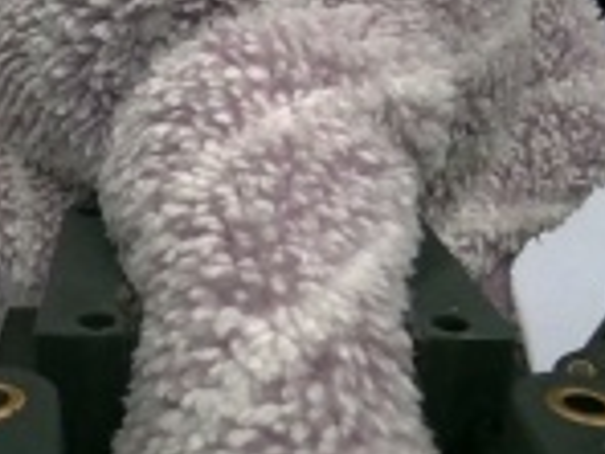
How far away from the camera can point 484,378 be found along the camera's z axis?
0.08 meters

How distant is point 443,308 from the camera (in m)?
0.08

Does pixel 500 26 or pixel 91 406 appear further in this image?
pixel 500 26

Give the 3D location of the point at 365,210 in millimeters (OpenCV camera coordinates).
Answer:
(5, -1, 80)

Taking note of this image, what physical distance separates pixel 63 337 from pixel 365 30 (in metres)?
0.04

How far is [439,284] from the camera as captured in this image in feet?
0.28

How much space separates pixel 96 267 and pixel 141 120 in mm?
15

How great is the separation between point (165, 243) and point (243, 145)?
0.45 inches

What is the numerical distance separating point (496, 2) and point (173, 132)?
0.04 meters

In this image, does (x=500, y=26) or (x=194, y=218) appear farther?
(x=500, y=26)

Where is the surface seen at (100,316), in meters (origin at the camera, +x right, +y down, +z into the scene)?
(-0.017, 0.008, 0.074)

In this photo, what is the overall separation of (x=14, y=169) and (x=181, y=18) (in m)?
0.03

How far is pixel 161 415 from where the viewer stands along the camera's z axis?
69 millimetres

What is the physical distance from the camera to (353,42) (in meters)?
0.09

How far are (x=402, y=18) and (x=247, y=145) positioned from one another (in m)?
0.03

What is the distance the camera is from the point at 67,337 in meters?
0.07

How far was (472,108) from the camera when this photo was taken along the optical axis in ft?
0.33

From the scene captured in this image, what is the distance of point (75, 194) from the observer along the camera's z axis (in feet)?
0.31

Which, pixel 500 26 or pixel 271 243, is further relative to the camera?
pixel 500 26

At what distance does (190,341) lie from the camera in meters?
0.07

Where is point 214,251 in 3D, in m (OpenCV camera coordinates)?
(-0.007, 0.002, 0.074)
